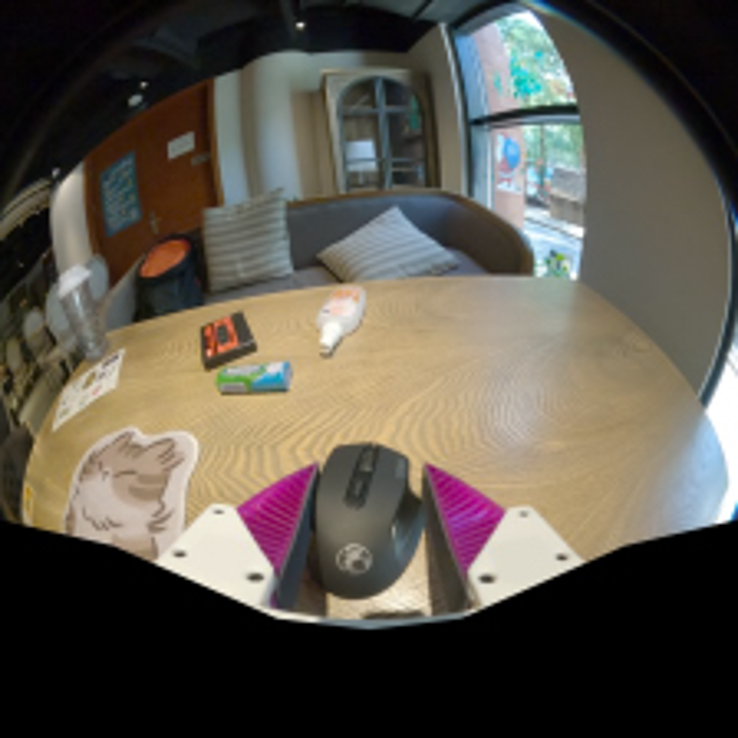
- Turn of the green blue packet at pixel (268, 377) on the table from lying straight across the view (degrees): 5
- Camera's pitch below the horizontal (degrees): 38
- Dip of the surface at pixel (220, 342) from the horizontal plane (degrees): 1
